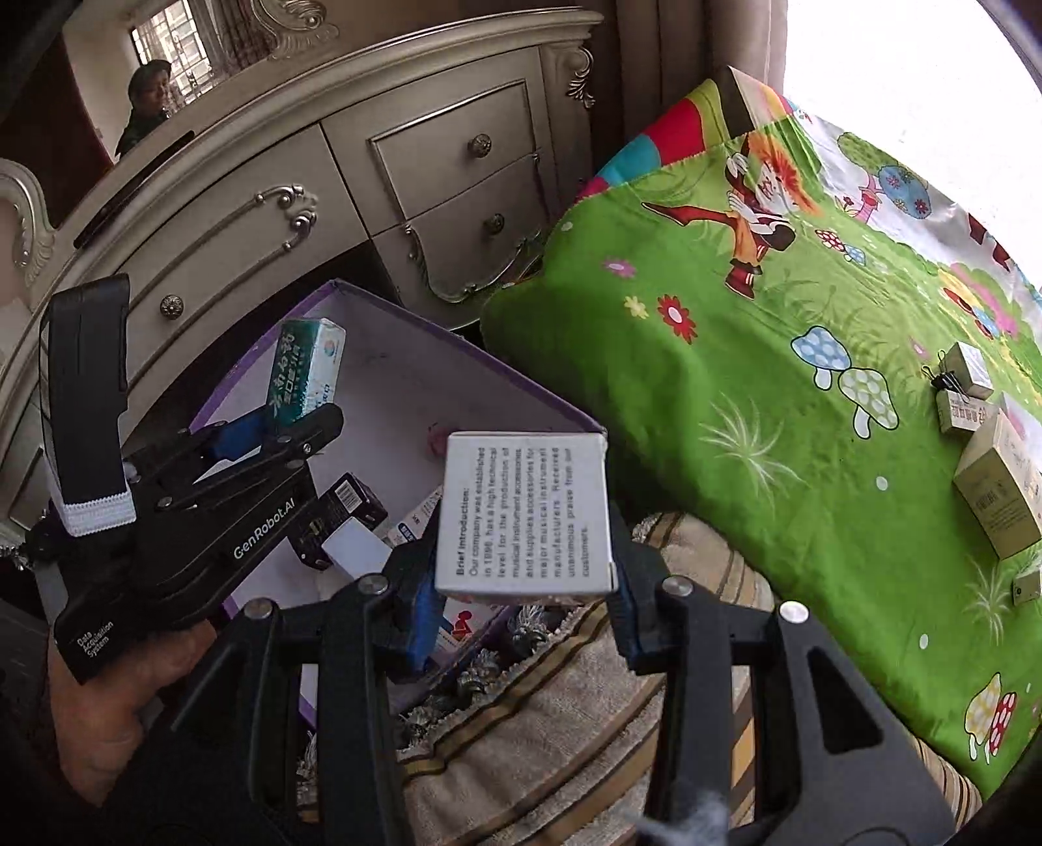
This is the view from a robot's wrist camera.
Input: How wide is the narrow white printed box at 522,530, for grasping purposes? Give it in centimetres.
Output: Close to 4.0 centimetres.
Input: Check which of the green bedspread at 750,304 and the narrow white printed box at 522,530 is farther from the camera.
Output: The green bedspread, it's more distant.
